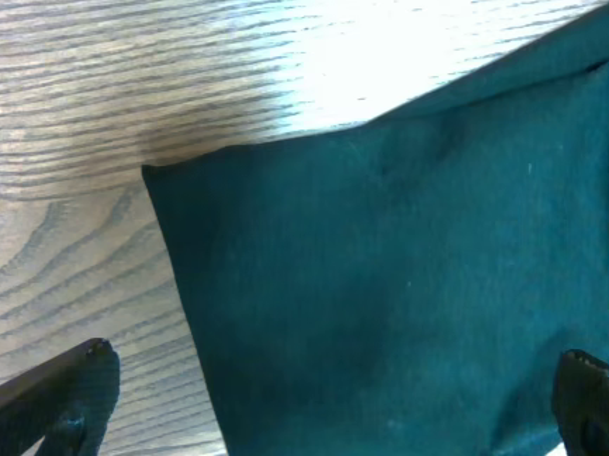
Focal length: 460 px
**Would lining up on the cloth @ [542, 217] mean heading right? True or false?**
True

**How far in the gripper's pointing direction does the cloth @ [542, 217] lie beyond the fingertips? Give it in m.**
Approx. 0.116 m

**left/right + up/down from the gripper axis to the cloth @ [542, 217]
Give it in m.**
Right 0.094 m, then down 0.026 m

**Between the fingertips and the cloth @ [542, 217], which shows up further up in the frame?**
The cloth @ [542, 217]

